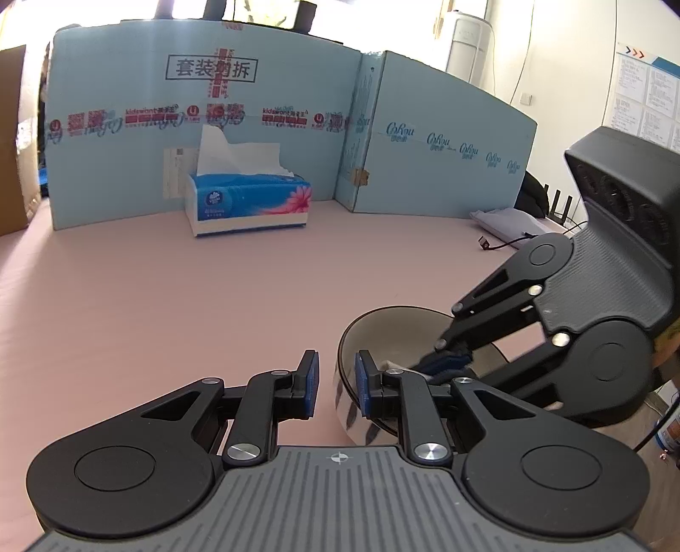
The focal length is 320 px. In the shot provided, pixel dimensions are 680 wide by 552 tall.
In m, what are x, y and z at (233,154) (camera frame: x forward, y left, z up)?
(0.393, 0.143, 0.179)

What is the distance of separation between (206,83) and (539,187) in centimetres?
103.8

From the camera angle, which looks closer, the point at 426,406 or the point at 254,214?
the point at 426,406

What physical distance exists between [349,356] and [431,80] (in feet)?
1.592

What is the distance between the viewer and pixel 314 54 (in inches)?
15.35

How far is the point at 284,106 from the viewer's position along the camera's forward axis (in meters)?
0.419

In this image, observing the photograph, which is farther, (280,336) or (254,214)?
(254,214)

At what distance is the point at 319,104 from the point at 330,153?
0.294ft

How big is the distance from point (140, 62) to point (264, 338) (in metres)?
0.380

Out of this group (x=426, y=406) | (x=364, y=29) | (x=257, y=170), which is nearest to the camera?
(x=426, y=406)

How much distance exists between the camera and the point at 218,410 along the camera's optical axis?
0.088 m

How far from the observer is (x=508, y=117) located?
0.548 metres

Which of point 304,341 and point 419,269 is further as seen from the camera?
point 419,269

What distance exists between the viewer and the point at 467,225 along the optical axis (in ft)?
2.012

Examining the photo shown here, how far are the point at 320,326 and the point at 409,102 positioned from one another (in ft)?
1.311

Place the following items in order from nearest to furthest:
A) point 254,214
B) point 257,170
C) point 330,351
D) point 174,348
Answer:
1. point 174,348
2. point 330,351
3. point 254,214
4. point 257,170

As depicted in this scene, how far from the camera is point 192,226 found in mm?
362

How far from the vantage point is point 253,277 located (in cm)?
30.7

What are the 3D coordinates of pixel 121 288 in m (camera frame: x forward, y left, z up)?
(0.249, 0.204, -0.003)

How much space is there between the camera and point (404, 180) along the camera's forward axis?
528 mm

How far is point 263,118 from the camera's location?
412mm

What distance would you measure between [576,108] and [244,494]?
2.452 meters

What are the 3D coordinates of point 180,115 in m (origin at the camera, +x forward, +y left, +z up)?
(0.344, 0.212, 0.227)
